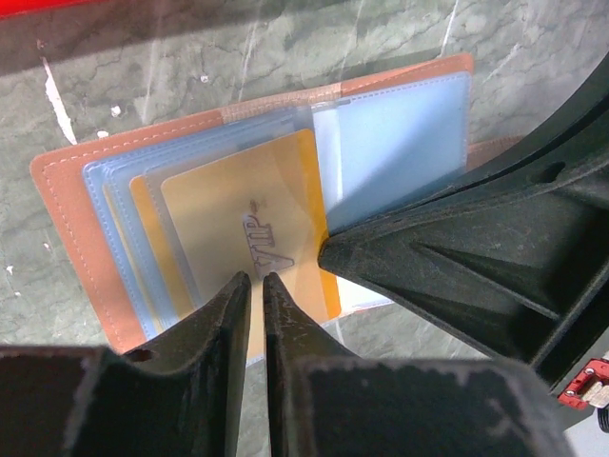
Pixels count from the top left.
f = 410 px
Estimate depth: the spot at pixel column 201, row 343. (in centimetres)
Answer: about 8.2 cm
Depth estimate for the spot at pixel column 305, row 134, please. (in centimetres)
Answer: about 14.6 cm
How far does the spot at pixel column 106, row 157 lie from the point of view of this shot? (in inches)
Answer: about 4.8 in
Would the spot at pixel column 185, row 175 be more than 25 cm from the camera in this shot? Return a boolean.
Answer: false
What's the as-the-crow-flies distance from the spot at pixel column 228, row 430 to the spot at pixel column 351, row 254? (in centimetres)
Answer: about 8.0 cm
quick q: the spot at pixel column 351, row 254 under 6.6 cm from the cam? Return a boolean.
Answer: false
